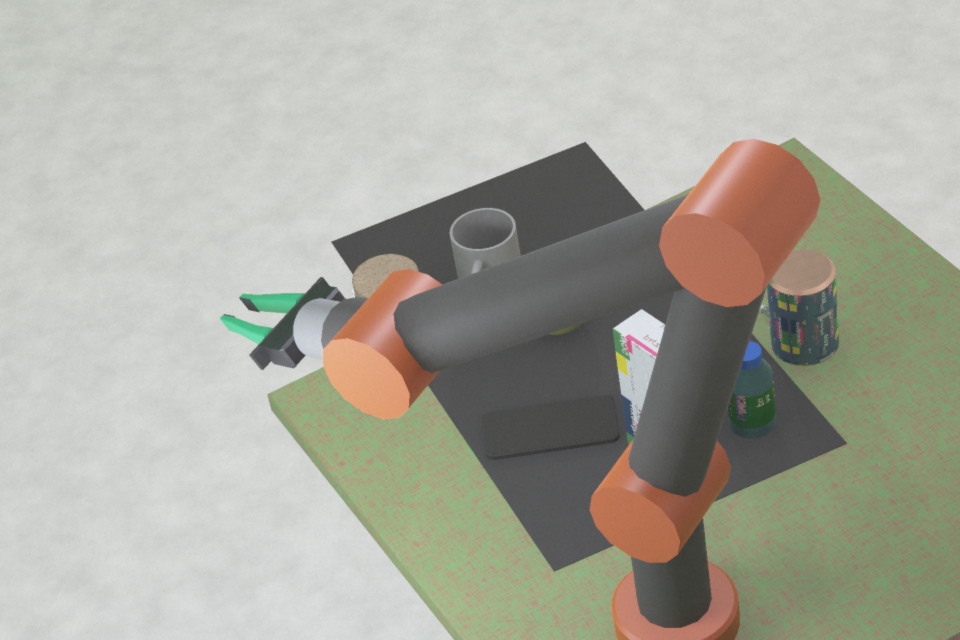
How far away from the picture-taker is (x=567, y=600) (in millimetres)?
2390

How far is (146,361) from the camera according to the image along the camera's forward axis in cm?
387.7

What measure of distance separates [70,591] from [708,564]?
56.54 inches

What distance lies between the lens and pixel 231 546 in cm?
354.1

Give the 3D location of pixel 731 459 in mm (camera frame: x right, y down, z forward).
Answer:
(263, 146, 2503)

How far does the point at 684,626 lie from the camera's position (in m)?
2.298

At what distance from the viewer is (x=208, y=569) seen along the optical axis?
3.512 metres

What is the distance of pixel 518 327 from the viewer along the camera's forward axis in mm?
2061

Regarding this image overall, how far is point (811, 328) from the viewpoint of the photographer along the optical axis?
2.553 m

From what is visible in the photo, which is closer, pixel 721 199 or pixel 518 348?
pixel 721 199

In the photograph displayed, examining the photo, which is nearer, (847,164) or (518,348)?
(518,348)

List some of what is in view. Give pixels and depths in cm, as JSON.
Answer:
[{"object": "bottle", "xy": [753, 397], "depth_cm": 248.2}]

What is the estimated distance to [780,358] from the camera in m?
2.600

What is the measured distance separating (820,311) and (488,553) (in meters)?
0.441

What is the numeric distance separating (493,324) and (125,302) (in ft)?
6.624

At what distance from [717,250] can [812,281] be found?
65.4 cm

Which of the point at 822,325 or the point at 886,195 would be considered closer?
the point at 822,325

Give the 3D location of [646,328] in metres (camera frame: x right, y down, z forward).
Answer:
(0.169, 0.009, 2.424)
